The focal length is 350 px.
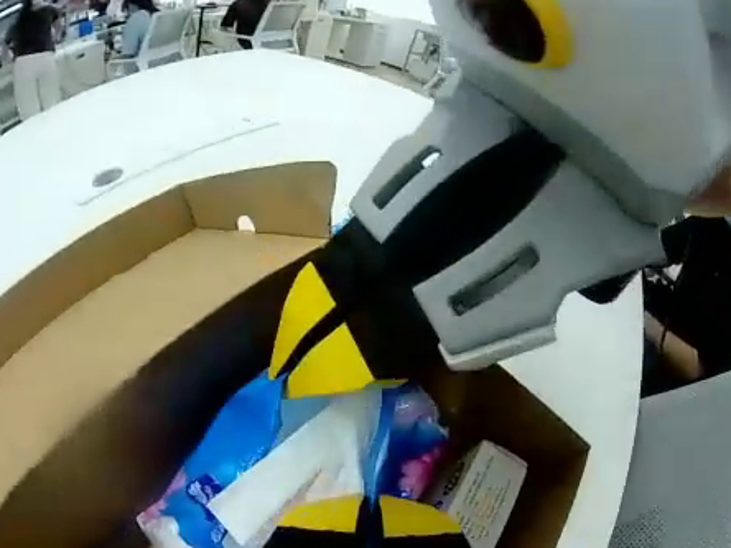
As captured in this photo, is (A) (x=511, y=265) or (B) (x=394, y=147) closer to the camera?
(A) (x=511, y=265)

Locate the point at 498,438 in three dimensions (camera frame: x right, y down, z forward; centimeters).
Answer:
(6.2, 7.4, 13.9)

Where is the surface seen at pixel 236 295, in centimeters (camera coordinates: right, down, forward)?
(-4.9, 0.7, 12.4)

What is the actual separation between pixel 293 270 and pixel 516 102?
10.7 centimetres

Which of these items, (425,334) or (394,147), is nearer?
(425,334)

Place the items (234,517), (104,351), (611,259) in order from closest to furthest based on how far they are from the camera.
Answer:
(611,259), (234,517), (104,351)

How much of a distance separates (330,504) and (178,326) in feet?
0.26

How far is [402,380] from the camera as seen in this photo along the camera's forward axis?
9.7 cm

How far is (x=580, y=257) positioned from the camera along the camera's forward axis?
0.229ft

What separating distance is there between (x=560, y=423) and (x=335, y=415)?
0.09 m

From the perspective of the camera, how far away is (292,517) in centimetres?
7.6

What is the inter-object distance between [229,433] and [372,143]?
0.43 metres

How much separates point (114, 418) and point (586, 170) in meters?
0.16

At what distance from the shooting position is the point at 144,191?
0.986ft

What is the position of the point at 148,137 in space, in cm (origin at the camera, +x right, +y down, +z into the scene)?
(-29.4, -20.3, 38.6)

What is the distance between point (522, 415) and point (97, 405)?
0.16m

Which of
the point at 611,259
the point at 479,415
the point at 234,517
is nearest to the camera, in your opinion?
the point at 611,259

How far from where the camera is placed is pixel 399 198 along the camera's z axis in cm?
10.5

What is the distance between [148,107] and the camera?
1.527 feet

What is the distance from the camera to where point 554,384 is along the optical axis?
243 millimetres

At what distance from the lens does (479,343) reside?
8.2 cm

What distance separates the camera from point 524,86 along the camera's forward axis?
0.215 feet

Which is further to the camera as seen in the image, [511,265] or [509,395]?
[509,395]
